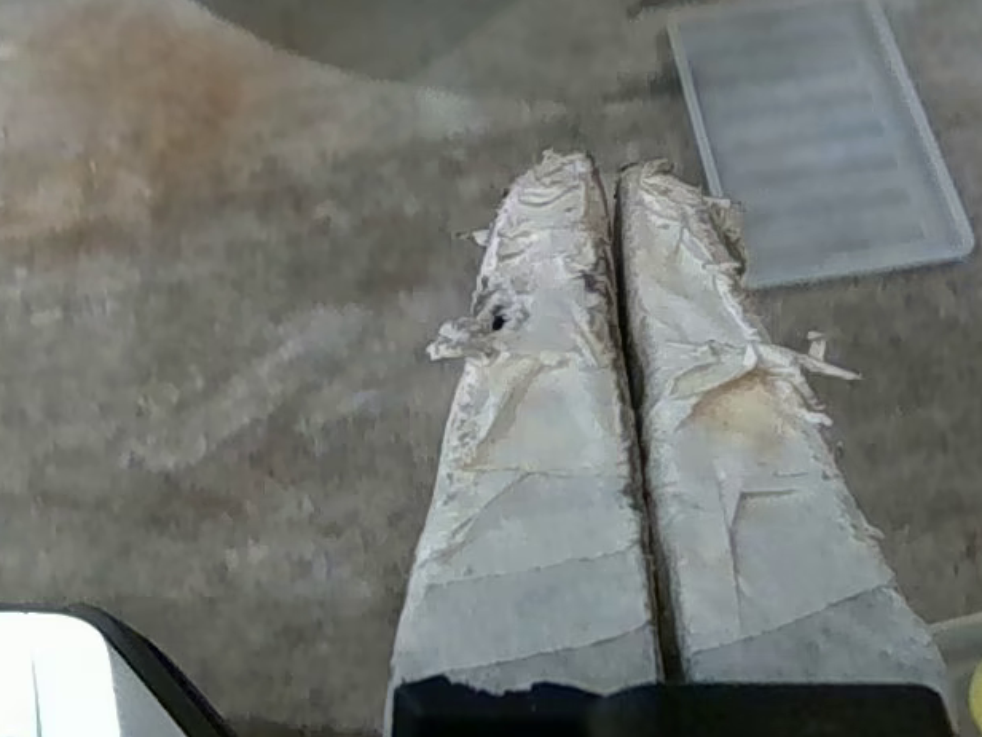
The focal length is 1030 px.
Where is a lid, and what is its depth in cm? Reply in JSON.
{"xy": [815, 136], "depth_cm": 82.4}
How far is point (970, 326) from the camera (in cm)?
74.1
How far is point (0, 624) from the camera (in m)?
0.437
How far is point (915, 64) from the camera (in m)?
0.857
